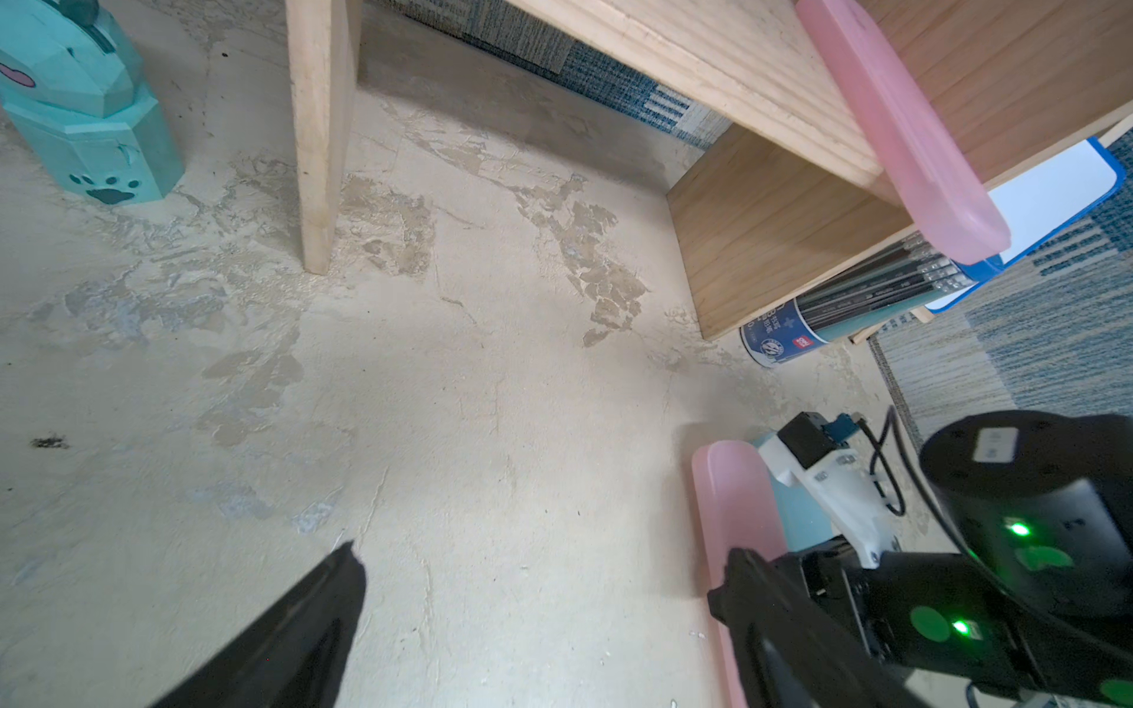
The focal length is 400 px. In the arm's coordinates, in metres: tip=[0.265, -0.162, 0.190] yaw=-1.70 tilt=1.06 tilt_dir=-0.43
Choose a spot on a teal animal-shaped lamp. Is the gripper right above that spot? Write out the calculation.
Teal animal-shaped lamp: pixel (100, 131)
Spot straight below the gripper: (410, 578)
Offset right in the image ≈ -0.195 m
Offset up in the image ≈ 0.186 m
Image right, in the arm's axes = (cos(yaw), sin(yaw)) = (cos(-1.70), sin(-1.70)) = (-0.129, -0.992)
Image up, in the arm's axes = (-sin(yaw), cos(yaw)) = (0.992, -0.129)
Move = offset right × image right + offset up × image up = -0.195 × (-0.129, -0.992) + 0.186 × (0.992, -0.129) = (0.210, 0.169) m
Goal = tip + move = (0.265, -0.162) + (0.210, 0.169) = (0.475, 0.007) m
Length of the move = √(0.210² + 0.169²) = 0.270 m
Lined up (within 0.02 m)? 0.270 ≥ 0.02, so no
